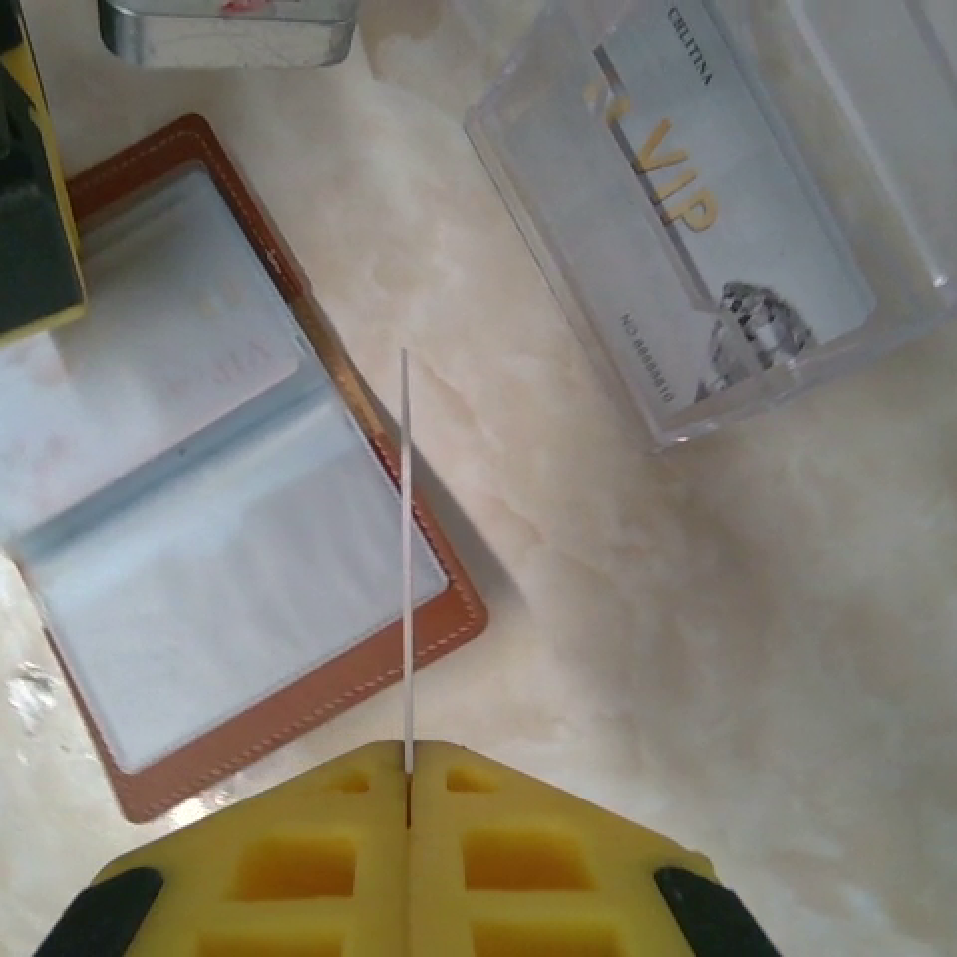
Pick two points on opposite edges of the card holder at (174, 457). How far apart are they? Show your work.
Physical span ≈ 10.1 cm
Edges: (7, 548), (353, 375)
Span in the image = √((353 - 7)² + (548 - 375)²) = 387 px
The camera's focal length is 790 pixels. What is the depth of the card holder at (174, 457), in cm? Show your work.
Distance = focal length · physical span / span in the image = 790 · 10.1 / 387 = 20.6 cm
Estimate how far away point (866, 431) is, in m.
0.216
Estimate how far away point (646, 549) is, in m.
0.216
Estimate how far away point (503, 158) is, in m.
0.208
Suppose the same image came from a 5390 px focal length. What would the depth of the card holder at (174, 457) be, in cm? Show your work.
Distance = focal length · physical span / span in the image = 5390 · 10.1 / 387 = 140.7 cm
